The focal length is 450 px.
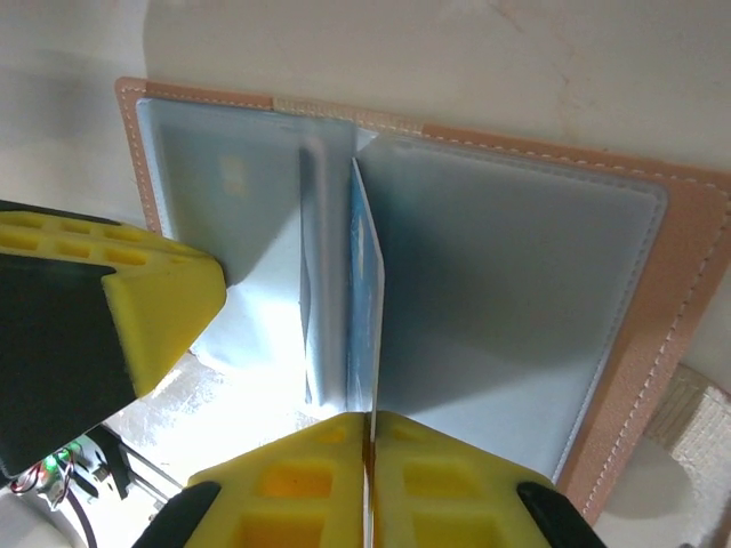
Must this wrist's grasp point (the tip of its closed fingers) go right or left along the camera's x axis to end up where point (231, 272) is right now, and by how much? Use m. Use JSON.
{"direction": "left", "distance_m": 0.041}

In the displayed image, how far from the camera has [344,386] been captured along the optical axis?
0.137 m

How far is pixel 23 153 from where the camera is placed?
0.197m

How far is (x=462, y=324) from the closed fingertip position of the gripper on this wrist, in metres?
0.036

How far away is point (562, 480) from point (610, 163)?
0.081 metres

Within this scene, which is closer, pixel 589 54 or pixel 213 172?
pixel 589 54

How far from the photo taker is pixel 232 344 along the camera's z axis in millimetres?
153

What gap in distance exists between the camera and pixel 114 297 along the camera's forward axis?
105mm

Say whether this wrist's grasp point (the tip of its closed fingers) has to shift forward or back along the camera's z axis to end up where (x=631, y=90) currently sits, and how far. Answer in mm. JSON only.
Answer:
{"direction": "back", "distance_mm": 18}

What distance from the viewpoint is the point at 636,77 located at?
0.075m

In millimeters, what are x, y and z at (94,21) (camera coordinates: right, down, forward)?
(-83, -78, 138)

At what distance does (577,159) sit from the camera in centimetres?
8.4

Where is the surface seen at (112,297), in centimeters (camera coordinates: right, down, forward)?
(-5.9, 0.5, 10.4)

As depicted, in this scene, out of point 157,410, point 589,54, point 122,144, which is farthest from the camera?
point 157,410

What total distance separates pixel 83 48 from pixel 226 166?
78 mm

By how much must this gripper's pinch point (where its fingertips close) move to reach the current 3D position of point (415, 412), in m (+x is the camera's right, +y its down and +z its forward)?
(0.014, 0.007, 0.038)

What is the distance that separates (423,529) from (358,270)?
5.7 centimetres

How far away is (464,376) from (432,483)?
1.93 inches

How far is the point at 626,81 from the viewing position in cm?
7.6

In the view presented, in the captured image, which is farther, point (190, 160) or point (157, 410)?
point (157, 410)

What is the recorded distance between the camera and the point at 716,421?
0.092m

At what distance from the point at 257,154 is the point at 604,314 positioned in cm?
8.6

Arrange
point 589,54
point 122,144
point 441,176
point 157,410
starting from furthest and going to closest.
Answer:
point 157,410 > point 122,144 > point 441,176 > point 589,54

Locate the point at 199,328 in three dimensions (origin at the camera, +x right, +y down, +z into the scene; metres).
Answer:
(-0.048, 0.016, 0.131)

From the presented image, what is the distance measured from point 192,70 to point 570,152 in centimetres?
10.2

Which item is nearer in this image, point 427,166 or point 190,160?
point 427,166

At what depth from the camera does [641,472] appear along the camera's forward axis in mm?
106
